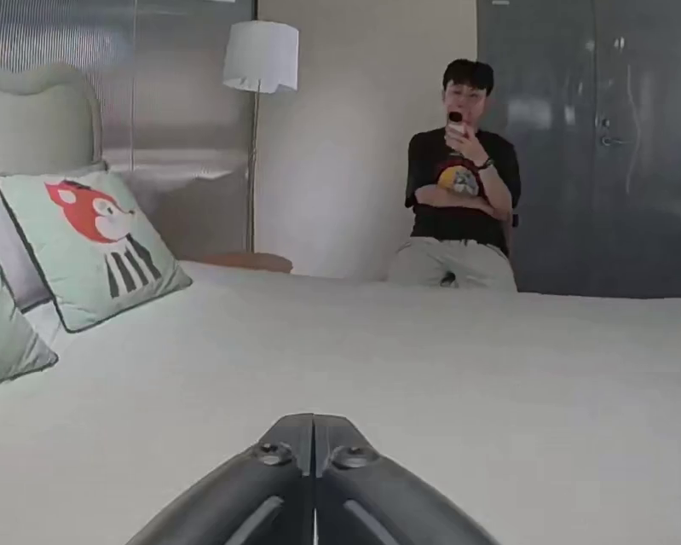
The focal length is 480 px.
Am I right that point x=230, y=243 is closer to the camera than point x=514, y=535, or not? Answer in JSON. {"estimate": false}
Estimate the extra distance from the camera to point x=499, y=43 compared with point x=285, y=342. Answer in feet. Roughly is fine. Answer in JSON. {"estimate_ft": 5}
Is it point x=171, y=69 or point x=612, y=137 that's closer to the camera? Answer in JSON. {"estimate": "point x=171, y=69"}
